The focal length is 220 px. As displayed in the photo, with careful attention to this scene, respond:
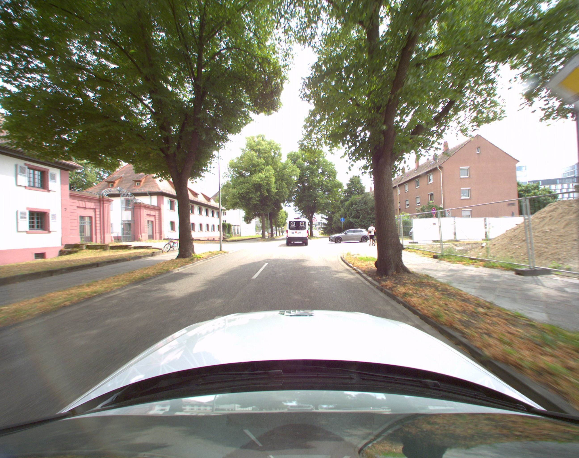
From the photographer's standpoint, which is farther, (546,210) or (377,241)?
(546,210)

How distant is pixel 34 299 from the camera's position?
496 cm

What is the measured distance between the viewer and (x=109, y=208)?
68.7 feet

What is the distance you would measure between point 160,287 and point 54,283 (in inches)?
153

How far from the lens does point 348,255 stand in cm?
1112

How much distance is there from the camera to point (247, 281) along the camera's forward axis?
6.47 m

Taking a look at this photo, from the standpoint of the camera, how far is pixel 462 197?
2800 cm

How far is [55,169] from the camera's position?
16344mm

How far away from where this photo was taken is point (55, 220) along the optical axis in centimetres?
1615

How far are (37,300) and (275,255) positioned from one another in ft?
29.0

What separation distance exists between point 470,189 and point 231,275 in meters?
33.3

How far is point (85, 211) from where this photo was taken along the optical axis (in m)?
18.9

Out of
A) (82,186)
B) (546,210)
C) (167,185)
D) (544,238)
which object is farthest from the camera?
(82,186)

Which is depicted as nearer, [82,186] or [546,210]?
[546,210]

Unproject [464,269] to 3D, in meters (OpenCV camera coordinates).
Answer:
(5.26, 1.26, 6.67)

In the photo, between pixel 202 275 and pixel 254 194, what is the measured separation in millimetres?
23843

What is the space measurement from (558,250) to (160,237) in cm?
3461

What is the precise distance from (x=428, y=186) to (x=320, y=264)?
98.8 feet

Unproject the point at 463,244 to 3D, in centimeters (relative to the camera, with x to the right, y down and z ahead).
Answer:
(1206, 116, 1534)

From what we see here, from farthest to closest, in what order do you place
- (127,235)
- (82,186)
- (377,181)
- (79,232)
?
1. (82,186)
2. (127,235)
3. (79,232)
4. (377,181)

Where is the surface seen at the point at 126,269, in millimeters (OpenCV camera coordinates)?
(-7036, 1715, 9102)

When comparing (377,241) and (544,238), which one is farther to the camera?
(544,238)

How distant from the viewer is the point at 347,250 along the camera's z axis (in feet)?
45.9
